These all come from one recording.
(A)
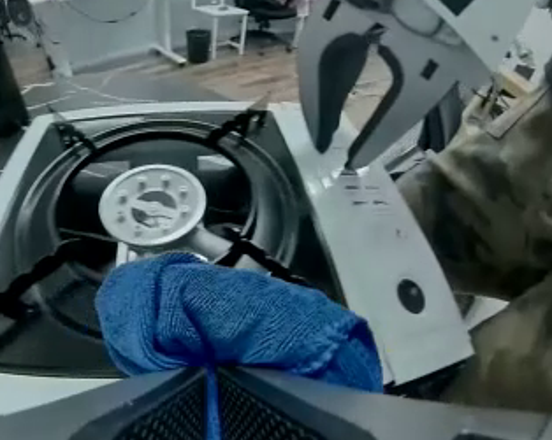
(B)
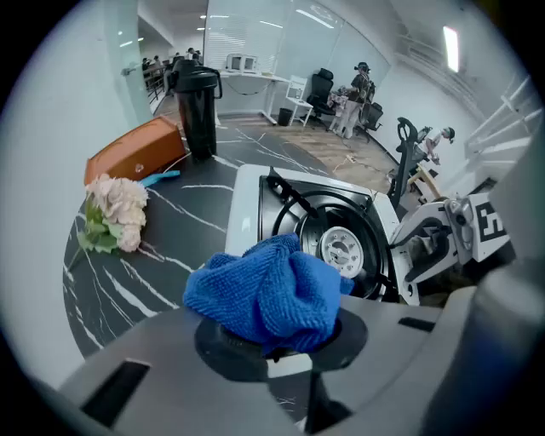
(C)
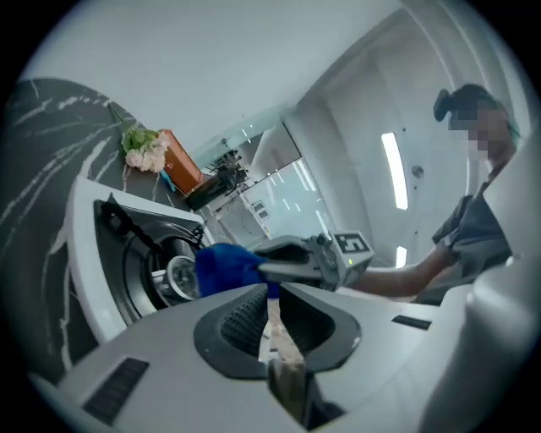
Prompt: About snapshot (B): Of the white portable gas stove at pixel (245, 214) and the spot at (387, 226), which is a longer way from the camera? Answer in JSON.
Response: {"answer": "spot at (387, 226)"}

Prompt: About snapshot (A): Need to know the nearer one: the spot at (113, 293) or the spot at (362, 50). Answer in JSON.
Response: {"answer": "spot at (113, 293)"}

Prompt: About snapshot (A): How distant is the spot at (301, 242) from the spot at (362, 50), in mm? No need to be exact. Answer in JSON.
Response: {"answer_mm": 135}

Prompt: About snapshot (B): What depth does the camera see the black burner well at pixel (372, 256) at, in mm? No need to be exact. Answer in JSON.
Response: {"answer_mm": 156}

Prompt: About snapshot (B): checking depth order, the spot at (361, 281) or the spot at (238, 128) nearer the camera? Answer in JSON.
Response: {"answer": "spot at (361, 281)"}

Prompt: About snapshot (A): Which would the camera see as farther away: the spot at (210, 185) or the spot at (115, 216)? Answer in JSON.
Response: {"answer": "spot at (210, 185)"}

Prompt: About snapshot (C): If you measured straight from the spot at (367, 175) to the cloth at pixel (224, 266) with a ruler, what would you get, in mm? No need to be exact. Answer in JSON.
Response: {"answer_mm": 3315}

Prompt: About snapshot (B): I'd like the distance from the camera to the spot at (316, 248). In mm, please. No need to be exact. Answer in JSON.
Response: {"answer_mm": 142}

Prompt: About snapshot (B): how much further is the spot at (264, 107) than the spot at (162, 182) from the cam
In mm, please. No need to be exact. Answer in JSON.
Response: {"answer_mm": 1634}

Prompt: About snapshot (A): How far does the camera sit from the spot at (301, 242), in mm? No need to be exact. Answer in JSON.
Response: {"answer_mm": 166}

